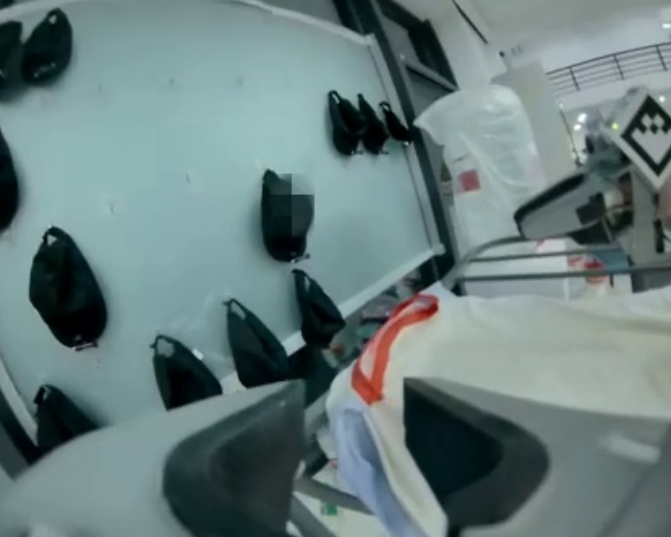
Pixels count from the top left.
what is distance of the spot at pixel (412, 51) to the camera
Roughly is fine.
143 cm
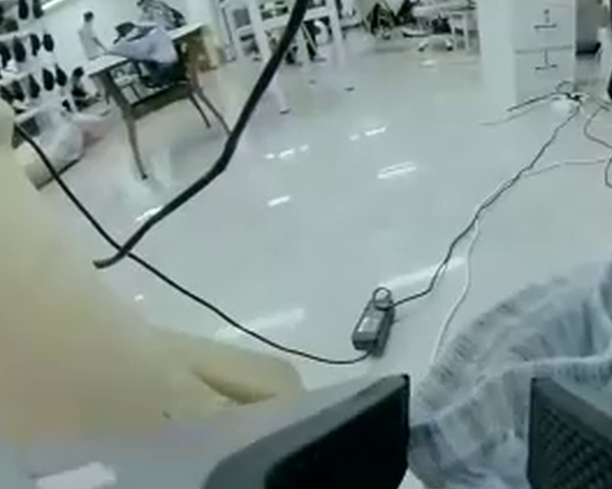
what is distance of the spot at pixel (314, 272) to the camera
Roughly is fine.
97 cm
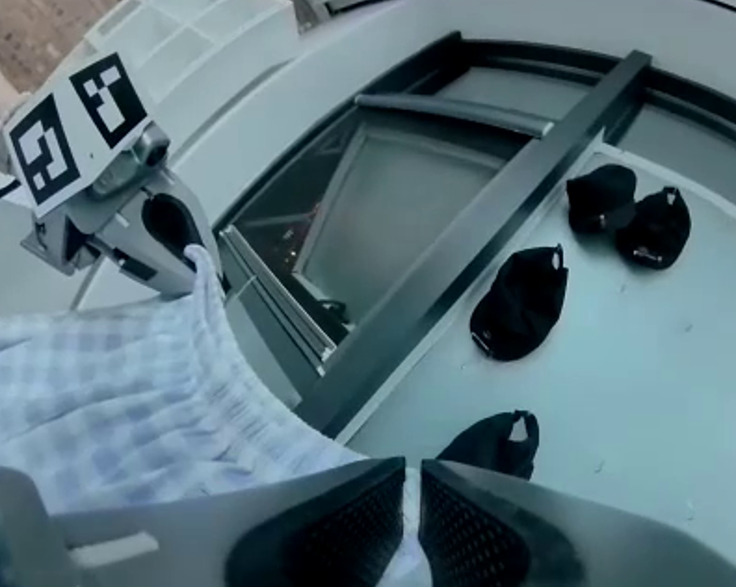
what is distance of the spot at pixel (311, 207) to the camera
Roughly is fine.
122 cm
